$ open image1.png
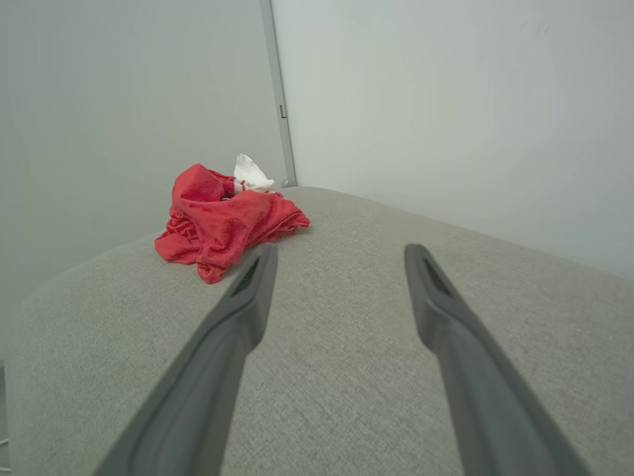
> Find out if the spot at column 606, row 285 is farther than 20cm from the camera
yes
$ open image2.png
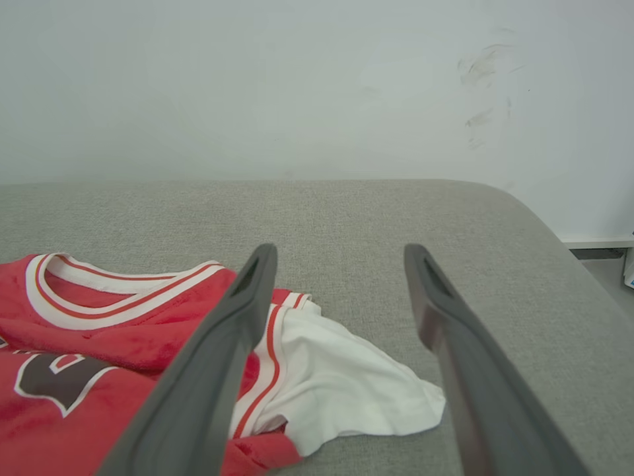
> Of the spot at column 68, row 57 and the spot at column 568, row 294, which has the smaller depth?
spot at column 568, row 294
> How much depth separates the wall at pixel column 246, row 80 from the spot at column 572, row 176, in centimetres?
12.3
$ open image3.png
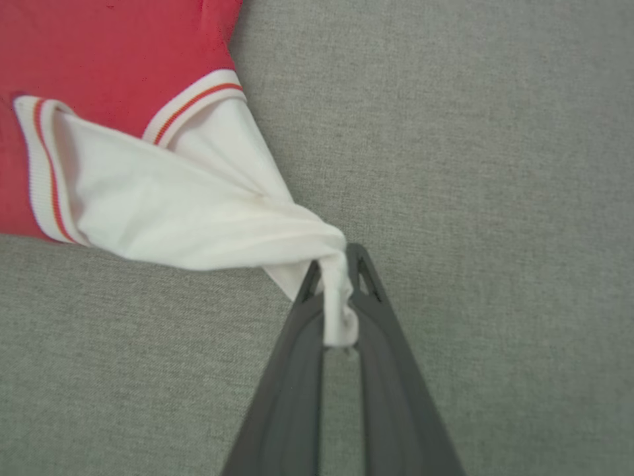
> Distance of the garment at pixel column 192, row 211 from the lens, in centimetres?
13.7
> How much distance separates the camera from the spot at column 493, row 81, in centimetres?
17.6
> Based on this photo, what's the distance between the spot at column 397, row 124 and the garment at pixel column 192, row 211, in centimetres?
11.1
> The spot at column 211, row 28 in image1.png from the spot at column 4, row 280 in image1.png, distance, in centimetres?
69.4
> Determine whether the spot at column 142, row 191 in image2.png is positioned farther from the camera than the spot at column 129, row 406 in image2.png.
yes
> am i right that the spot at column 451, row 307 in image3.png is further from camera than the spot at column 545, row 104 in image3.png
no
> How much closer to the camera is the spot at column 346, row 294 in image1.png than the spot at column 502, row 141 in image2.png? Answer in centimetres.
27.1
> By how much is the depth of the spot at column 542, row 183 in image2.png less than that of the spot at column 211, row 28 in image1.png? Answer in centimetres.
10.1
